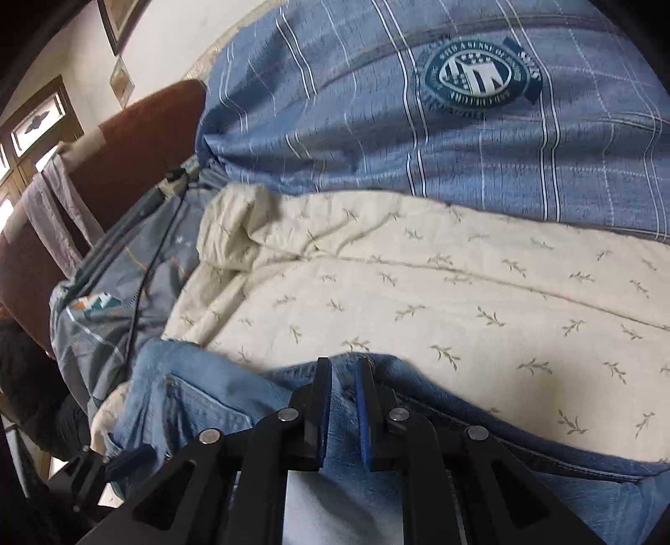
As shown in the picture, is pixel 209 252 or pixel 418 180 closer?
pixel 418 180

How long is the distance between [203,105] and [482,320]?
1.04 meters

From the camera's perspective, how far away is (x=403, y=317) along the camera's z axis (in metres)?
0.20

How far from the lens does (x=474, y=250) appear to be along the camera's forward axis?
21.2cm

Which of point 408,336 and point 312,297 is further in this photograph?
point 312,297

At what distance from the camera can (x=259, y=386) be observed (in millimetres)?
155

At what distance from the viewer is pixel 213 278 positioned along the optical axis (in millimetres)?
323

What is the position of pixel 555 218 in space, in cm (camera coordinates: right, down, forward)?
(21.9, -7.8, 18.4)

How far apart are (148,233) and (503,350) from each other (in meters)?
0.51

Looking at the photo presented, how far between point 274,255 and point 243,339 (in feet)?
0.41

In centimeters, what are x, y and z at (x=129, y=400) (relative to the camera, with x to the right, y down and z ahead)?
(-21.0, 10.5, 17.7)

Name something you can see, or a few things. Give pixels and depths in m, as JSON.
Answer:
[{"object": "jeans", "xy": [201, 398], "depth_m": 0.157}]

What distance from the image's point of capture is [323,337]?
22.1 cm

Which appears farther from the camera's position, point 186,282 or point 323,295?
point 186,282

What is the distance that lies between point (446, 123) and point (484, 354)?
0.23m

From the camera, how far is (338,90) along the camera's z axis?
10.65 inches

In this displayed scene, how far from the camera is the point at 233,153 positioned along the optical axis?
1.198 ft

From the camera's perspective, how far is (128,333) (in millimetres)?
267
